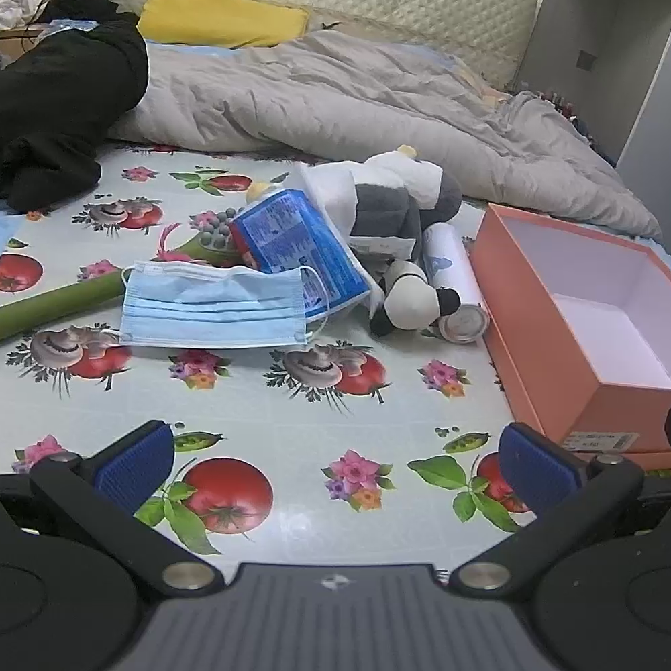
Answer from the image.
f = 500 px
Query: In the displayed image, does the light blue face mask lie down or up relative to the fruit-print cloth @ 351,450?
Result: Up.
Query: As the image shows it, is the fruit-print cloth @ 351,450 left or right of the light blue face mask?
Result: Right.
